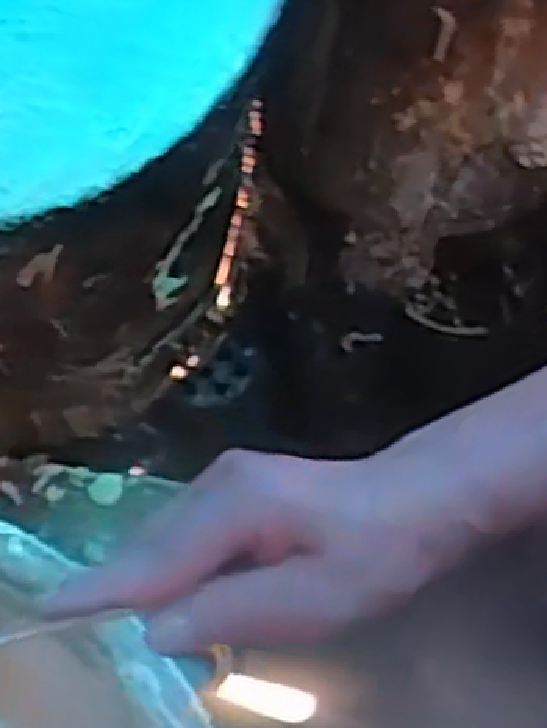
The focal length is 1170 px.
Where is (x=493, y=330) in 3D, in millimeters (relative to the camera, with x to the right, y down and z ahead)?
(223, -36, 1193)

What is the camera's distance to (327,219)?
115.2 centimetres

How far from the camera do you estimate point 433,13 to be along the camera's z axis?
0.844 meters

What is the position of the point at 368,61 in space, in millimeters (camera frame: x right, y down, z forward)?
(79, -250, 944)

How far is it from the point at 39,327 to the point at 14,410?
18.7 centimetres

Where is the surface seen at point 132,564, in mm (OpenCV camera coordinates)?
(-46, 64, 396)

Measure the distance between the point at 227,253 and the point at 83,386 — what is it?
14.9 cm

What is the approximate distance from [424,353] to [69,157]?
2.151 ft

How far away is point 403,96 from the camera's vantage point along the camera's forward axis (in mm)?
950

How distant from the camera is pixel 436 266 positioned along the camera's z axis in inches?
45.45

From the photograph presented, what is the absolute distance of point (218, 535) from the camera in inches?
15.81

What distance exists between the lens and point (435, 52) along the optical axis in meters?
0.879

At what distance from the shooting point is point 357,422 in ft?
4.008

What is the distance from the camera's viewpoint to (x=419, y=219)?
111.7 cm

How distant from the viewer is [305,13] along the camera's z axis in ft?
3.070
